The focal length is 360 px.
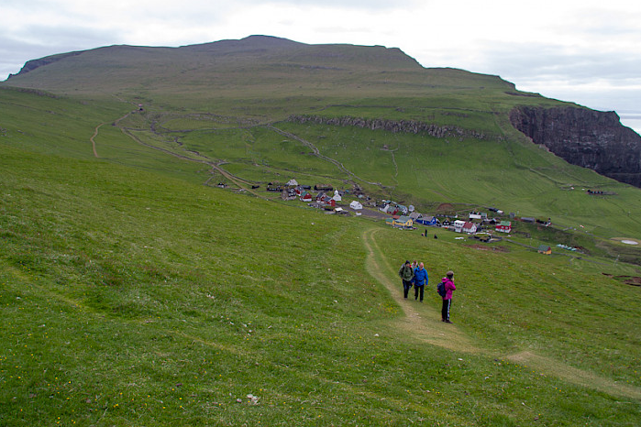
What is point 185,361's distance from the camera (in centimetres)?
1491

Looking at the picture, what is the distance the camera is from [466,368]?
17.7 metres

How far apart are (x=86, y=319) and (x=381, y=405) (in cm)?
1339

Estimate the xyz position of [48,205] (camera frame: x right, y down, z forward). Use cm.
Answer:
(-2297, -61, 3153)

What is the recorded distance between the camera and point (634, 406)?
1539 cm

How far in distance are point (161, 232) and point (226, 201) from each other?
2562cm

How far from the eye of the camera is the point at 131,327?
16851mm

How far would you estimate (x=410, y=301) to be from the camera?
1206 inches

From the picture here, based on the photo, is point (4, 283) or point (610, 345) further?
point (610, 345)

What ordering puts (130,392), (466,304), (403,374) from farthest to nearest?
(466,304) > (403,374) > (130,392)

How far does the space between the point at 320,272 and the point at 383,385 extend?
720 inches

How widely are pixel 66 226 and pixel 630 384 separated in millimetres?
36426

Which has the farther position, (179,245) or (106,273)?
(179,245)

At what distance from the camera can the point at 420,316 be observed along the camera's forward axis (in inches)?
1062

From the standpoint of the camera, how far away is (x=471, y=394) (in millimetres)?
15330

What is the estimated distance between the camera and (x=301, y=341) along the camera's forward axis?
18.6 metres

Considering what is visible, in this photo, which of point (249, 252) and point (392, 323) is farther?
point (249, 252)

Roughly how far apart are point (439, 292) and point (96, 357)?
810 inches

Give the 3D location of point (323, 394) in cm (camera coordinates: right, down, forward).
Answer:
(12, 701, 1400)

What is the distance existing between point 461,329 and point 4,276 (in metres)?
27.0

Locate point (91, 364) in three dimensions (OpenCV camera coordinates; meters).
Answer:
(-8.36, 5.53, 13.54)

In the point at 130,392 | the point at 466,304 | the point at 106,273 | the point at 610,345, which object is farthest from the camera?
the point at 466,304

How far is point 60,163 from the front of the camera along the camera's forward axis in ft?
189
